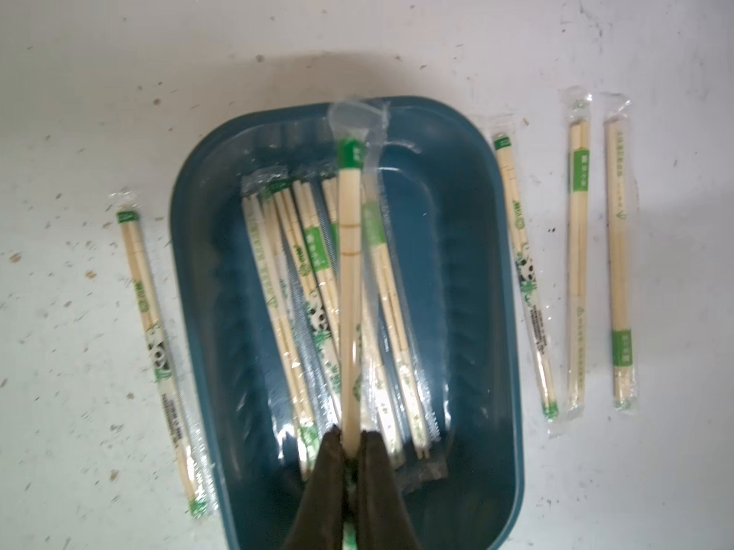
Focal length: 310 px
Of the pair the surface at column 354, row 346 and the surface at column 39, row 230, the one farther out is the surface at column 39, row 230.
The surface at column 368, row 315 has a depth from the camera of 21 cm.
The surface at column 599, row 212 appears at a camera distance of 24 cm.
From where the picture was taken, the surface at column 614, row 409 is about 26 cm away.
